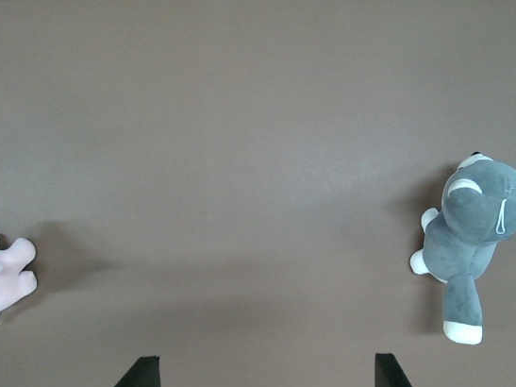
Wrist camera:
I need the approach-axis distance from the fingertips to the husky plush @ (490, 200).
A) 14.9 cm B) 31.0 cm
B
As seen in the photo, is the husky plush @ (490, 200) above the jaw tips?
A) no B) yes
B
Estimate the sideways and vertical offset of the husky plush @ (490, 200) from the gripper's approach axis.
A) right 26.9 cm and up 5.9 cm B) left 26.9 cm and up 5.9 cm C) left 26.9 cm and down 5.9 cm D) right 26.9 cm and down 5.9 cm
A
